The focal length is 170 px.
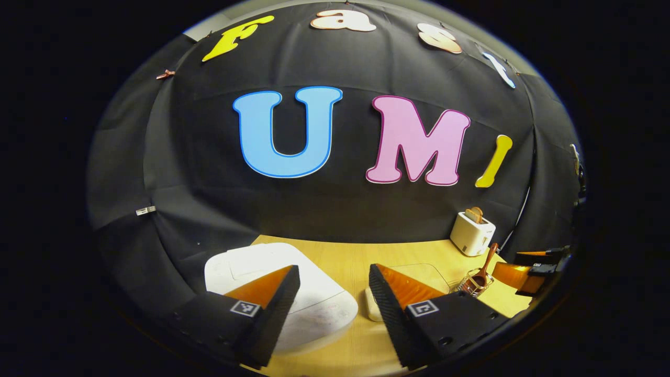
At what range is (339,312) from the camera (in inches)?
7.50

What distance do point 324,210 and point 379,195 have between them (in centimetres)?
19.7

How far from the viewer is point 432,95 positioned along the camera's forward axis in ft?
1.19

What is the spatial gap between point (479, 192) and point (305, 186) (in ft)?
2.36

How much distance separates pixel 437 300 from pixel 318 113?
0.48m

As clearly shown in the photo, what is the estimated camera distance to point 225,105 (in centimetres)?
38.6

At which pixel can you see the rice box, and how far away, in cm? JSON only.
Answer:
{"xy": [429, 272], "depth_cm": 37.8}

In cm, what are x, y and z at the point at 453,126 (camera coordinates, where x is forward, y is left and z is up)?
(40.1, -38.0, 24.4)

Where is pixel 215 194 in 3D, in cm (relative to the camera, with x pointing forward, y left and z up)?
(54.3, 46.9, -0.4)

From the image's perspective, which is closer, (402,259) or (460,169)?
(460,169)

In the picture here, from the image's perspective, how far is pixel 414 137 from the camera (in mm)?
434

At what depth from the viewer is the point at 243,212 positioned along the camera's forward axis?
591 millimetres

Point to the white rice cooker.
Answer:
(251,262)

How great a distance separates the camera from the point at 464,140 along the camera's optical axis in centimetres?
41.8

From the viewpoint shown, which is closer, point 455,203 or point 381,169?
point 381,169

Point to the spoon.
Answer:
(489, 259)

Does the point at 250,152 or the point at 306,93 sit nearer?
the point at 306,93

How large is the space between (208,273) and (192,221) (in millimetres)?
469

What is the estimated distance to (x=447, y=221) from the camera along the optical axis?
60.8cm

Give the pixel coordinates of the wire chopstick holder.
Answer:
[471, 285]

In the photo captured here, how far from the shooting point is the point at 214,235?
1.992 ft
